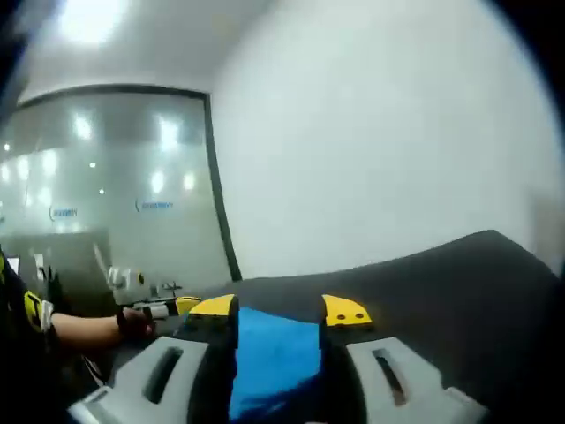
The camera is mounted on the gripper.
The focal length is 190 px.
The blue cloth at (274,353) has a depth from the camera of 0.176 meters.
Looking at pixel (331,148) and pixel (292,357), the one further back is pixel (331,148).
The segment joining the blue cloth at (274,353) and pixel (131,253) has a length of 1.009 meters.
